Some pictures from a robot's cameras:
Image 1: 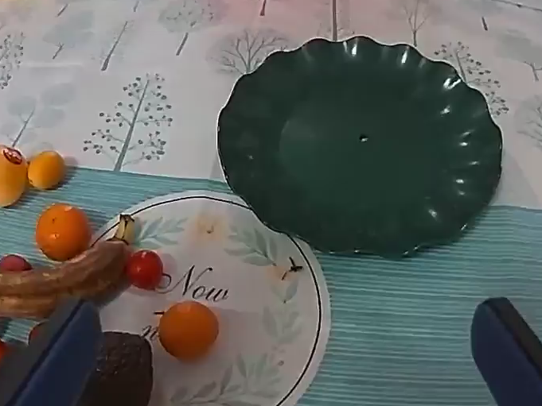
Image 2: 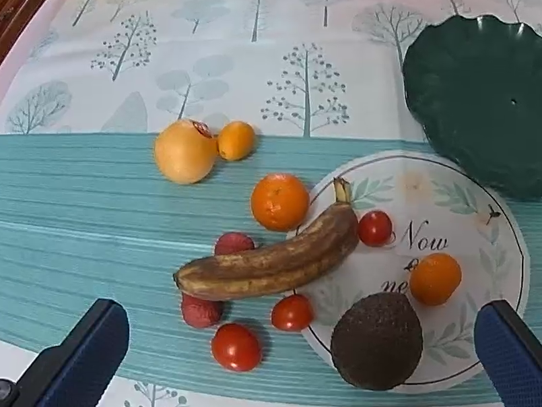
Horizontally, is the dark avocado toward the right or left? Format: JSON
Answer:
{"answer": "right"}
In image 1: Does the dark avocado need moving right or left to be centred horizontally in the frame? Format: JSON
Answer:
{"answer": "right"}
